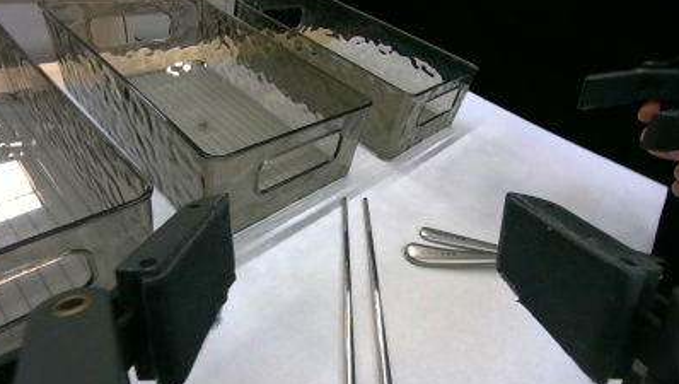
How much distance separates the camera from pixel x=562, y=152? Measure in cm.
48.5 cm
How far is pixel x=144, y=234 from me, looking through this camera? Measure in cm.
18.9 cm
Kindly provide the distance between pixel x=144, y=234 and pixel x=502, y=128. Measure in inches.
18.1 in
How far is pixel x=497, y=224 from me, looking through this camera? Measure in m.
0.341 m
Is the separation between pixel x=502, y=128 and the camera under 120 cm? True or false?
true
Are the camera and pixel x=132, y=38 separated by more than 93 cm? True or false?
false
